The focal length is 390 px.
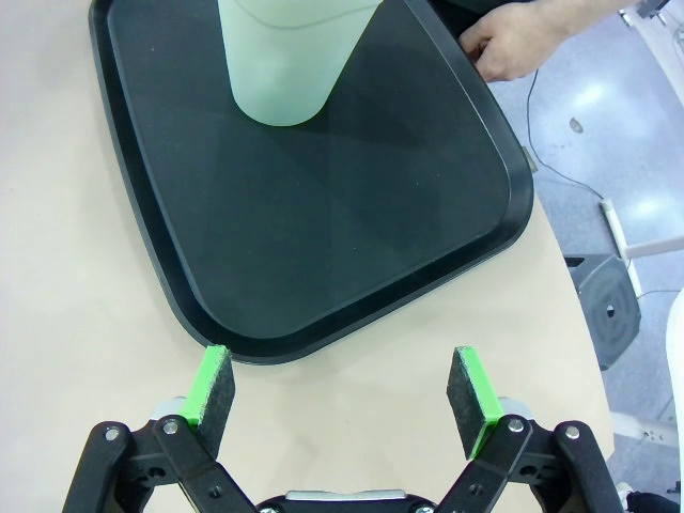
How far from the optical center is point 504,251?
10.73 inches

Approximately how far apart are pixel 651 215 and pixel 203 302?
1918 mm

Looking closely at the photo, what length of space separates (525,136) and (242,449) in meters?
1.380

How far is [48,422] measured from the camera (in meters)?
0.187

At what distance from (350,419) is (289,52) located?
211 millimetres

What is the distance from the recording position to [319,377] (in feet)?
0.763

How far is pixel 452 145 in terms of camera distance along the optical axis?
27.1cm

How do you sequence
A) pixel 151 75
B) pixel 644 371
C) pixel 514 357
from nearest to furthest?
1. pixel 151 75
2. pixel 514 357
3. pixel 644 371

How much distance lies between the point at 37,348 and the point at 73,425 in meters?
0.055

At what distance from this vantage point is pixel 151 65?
0.230m

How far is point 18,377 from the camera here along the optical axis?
0.610ft

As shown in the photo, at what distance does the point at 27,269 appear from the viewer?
0.197 meters

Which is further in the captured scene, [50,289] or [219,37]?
[219,37]

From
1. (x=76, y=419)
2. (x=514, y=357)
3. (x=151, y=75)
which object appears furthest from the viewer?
(x=514, y=357)

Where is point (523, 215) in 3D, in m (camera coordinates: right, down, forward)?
(0.136, -0.038, 0.269)

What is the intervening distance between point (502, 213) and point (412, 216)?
7.6 centimetres

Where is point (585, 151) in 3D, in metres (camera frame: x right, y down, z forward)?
(0.981, -0.462, 1.303)

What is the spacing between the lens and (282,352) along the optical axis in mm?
218

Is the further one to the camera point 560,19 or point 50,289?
point 560,19

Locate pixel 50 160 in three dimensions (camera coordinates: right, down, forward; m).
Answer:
(-0.205, -0.073, 0.209)

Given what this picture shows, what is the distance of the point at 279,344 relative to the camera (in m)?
0.223

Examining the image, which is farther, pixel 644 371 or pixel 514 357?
pixel 644 371

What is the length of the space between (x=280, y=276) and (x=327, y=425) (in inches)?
3.88
